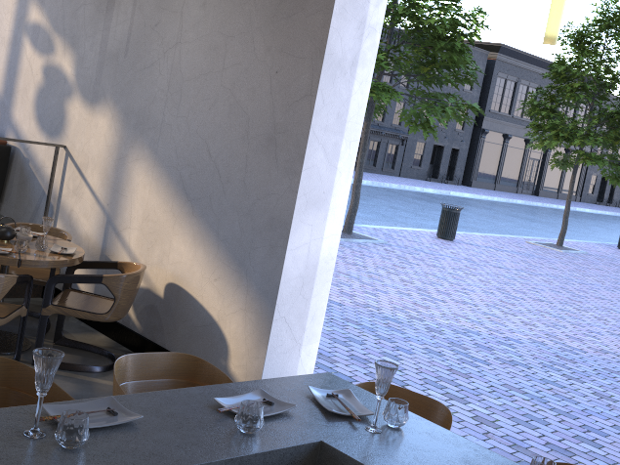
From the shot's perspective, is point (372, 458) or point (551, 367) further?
point (551, 367)

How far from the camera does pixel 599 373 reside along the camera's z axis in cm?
946

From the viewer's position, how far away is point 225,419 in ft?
8.96

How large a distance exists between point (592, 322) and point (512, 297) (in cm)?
131

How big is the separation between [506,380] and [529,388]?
233 millimetres

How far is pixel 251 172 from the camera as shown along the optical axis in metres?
6.00

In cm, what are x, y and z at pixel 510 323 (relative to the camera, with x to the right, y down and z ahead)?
(259, 117, 1124)

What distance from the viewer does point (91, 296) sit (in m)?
6.57

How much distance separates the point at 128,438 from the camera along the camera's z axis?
2446 millimetres

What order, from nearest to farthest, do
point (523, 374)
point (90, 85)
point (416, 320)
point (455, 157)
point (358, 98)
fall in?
1. point (358, 98)
2. point (90, 85)
3. point (523, 374)
4. point (416, 320)
5. point (455, 157)

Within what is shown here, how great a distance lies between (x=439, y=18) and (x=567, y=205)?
8943 mm

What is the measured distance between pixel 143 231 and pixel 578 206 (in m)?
46.2

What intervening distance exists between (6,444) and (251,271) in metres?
3.73

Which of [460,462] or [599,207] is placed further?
[599,207]

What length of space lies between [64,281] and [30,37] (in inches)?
132

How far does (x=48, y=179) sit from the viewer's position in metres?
7.95

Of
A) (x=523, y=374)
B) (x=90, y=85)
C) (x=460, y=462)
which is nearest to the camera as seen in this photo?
(x=460, y=462)

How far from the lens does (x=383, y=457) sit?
2.67 m

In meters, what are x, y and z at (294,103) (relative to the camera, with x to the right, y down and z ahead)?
(-0.10, -0.86, 5.74)

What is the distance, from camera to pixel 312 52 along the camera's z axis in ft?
18.5

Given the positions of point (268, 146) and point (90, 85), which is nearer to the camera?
point (268, 146)

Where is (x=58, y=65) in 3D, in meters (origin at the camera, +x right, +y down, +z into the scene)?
(-2.32, -1.54, 7.93)

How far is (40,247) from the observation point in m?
6.24
